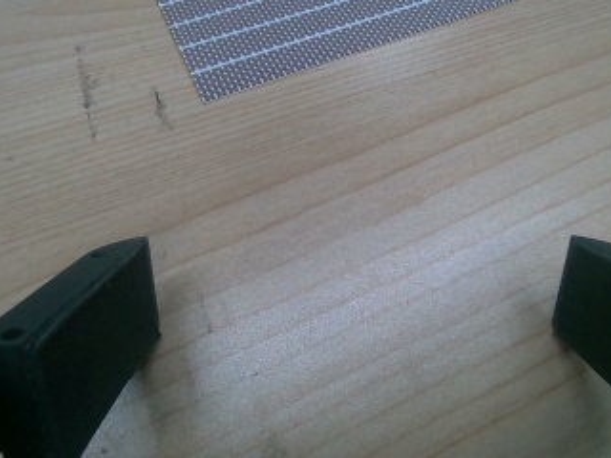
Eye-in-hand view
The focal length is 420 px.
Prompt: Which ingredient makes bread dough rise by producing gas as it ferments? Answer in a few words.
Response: Yeast

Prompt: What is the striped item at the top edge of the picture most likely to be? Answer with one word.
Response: Placemat

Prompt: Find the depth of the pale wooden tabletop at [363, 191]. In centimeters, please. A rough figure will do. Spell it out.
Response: twelve centimetres

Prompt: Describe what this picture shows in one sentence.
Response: A pale wooden surface with some dark marks is seen between two black gripper fingers, with the corner of a grey woven-looking mat with white stripes at the top.

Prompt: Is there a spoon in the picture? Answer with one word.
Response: No

